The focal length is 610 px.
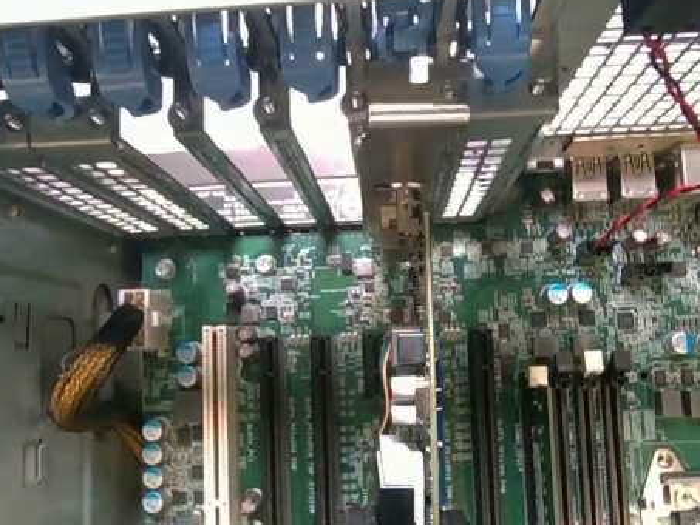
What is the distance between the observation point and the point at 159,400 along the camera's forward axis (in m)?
0.242

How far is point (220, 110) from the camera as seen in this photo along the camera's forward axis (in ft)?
0.469

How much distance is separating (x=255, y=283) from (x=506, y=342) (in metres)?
0.103

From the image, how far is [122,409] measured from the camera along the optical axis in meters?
0.234

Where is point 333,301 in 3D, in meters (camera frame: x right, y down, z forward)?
(-0.007, 0.016, 0.245)

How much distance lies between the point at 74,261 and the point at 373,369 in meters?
0.116

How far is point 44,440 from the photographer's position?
19.0 cm

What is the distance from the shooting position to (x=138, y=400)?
246 millimetres

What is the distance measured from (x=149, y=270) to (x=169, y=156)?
0.332 ft

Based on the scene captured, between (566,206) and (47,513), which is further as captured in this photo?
(566,206)

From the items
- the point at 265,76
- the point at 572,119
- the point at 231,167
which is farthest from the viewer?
the point at 572,119

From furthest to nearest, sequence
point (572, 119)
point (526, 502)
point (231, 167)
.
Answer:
point (526, 502) → point (572, 119) → point (231, 167)

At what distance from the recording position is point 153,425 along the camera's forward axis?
235 mm

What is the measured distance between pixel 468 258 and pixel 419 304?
27 millimetres

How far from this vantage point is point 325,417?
235 millimetres

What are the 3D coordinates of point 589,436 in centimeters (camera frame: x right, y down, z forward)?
(9.1, 6.6, 22.6)

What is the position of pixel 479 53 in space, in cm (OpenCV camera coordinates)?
(2.7, -4.4, 12.9)

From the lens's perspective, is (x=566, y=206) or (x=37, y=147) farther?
(x=566, y=206)

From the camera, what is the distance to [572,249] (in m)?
0.240

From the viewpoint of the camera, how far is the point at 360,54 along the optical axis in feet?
0.462

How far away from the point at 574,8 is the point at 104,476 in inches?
8.48

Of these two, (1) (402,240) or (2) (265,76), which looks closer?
(2) (265,76)

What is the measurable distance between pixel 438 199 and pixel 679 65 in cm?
7.9
